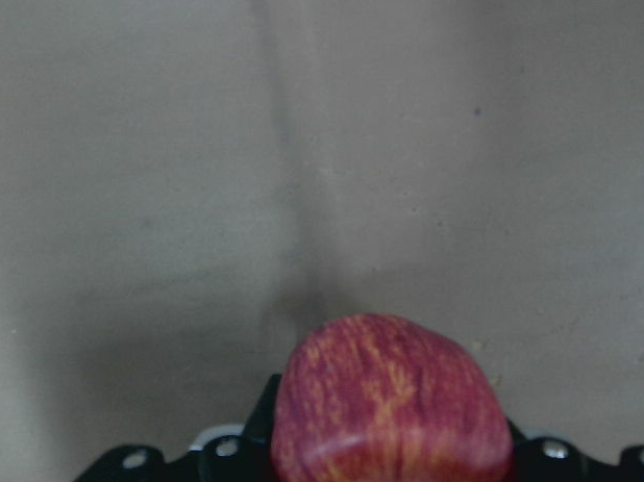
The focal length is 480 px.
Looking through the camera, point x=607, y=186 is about 0.152 metres away.
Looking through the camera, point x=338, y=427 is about 0.098 metres away.
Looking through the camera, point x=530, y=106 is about 0.150 metres away.
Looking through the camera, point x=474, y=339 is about 0.158 metres away.
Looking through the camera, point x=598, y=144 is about 0.151 metres away.
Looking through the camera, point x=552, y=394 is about 0.160 metres away.
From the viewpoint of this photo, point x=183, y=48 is 0.148 metres away.
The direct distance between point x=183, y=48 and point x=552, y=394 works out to 0.163 metres.
